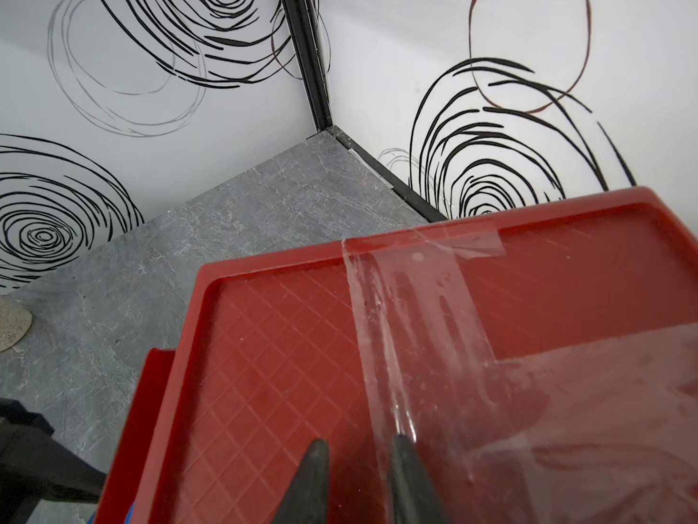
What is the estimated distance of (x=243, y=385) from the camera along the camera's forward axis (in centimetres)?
11.7

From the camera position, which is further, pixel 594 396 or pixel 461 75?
pixel 461 75

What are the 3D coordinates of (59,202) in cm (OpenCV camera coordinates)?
(-48.8, -9.3, 55.5)

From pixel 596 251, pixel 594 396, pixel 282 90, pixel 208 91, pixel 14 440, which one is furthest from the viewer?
pixel 282 90

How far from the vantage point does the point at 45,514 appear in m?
0.317

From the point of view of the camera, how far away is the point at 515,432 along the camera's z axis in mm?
89

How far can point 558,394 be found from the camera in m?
0.093

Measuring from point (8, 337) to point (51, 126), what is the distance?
289mm

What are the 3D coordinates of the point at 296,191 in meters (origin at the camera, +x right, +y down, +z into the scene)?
(-0.087, -0.109, 0.540)

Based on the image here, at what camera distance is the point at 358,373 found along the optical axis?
0.108 meters

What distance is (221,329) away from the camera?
0.134m

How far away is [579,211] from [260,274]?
0.448 ft

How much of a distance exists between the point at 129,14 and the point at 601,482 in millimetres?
663

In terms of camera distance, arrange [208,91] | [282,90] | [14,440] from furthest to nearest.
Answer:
1. [282,90]
2. [208,91]
3. [14,440]

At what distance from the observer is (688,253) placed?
0.108 m

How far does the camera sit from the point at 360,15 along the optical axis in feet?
1.477

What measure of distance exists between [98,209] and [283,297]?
627 millimetres

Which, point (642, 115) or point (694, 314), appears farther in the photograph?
point (642, 115)

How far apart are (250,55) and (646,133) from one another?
573 mm

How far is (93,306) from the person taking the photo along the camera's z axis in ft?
1.549

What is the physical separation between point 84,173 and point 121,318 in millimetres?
267

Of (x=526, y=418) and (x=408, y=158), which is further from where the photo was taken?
(x=408, y=158)

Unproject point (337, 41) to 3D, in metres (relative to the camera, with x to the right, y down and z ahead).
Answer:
(-0.019, -0.339, 0.536)
